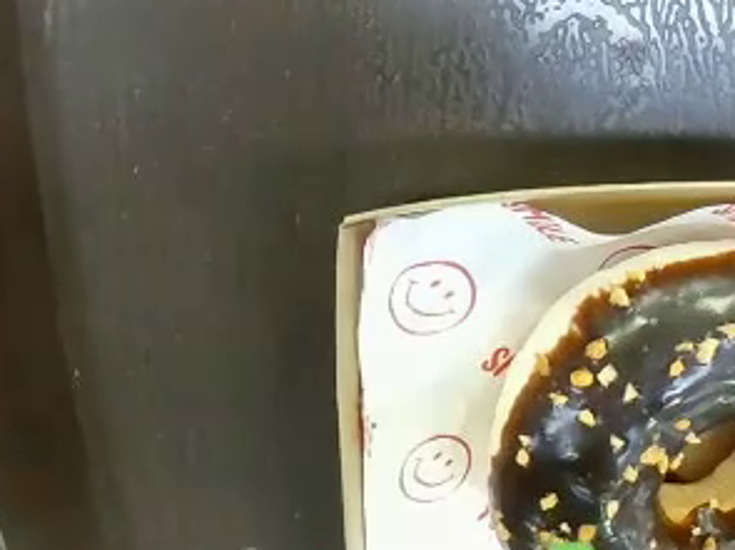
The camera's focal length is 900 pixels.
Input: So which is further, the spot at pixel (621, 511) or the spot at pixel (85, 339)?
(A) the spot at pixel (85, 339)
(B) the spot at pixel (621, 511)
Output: A
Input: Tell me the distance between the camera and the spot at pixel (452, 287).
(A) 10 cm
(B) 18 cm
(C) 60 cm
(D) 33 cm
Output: B
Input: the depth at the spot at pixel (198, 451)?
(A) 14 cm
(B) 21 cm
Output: B
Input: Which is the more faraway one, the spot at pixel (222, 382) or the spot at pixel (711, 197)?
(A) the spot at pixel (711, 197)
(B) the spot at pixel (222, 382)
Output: B
